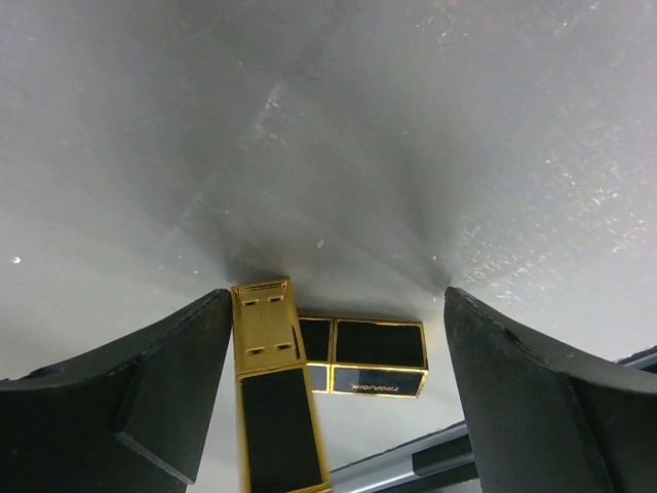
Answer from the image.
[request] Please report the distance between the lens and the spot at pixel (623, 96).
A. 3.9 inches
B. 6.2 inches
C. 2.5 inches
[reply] A
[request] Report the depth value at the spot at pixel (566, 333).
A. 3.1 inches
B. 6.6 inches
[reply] B
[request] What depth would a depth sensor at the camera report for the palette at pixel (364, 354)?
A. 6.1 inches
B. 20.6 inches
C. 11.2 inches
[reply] A
